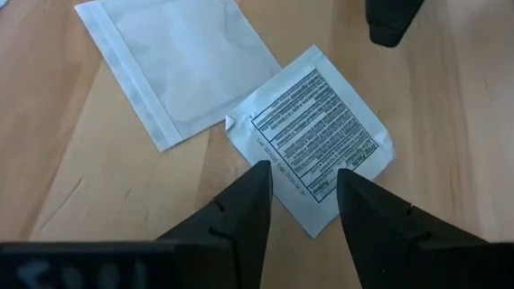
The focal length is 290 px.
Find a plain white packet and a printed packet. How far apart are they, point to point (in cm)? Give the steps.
Plain white packet: at (179, 50), depth ≈ 11.4 cm
Printed packet: at (313, 135), depth ≈ 11.8 cm
Gap across the image ≈ 6.3 cm
Depth gap = 11.8 - 11.4 = 0.4 cm
Total distance = sqrt(gap across the image^2 + depth gap^2) = sqrt(6.3^2 + 0.4^2) = 6.3 cm
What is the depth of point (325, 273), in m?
0.103
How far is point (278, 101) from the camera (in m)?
0.118
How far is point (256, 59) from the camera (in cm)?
12.3
